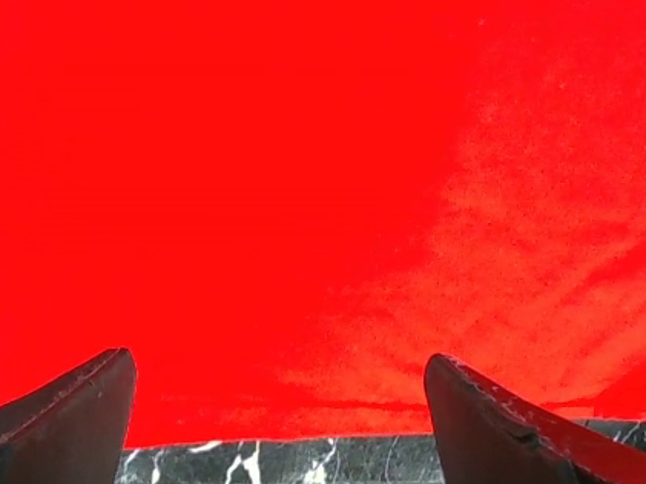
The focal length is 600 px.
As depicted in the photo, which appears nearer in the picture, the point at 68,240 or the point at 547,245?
the point at 68,240

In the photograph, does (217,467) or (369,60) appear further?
(217,467)

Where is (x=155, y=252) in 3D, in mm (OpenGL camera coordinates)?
(-61, -4, -214)

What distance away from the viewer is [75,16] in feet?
0.603

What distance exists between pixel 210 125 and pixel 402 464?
0.195m

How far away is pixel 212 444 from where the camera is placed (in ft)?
0.823

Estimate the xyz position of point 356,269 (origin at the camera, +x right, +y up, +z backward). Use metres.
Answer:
(0.014, -0.012, -0.247)

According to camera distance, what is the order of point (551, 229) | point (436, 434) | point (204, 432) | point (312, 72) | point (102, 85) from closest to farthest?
point (436, 434) → point (102, 85) → point (312, 72) → point (204, 432) → point (551, 229)

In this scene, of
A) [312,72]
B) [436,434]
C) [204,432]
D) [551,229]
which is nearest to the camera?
[436,434]

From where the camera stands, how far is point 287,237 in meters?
0.230

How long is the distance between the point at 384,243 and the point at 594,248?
0.384 feet

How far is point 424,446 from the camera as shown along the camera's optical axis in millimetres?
300

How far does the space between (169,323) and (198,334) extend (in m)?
0.013

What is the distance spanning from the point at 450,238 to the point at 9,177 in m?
0.173

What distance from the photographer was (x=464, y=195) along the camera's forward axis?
0.847 feet

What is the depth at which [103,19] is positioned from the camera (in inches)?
7.36

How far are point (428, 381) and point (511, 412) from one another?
47mm

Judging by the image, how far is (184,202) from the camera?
0.697ft

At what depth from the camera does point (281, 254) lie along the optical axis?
0.232m

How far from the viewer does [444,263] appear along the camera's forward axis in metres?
0.266

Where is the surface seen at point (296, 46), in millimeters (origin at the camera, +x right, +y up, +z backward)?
(-9, 67, -212)

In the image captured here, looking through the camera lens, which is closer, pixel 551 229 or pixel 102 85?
pixel 102 85

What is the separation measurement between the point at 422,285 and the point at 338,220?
0.178ft
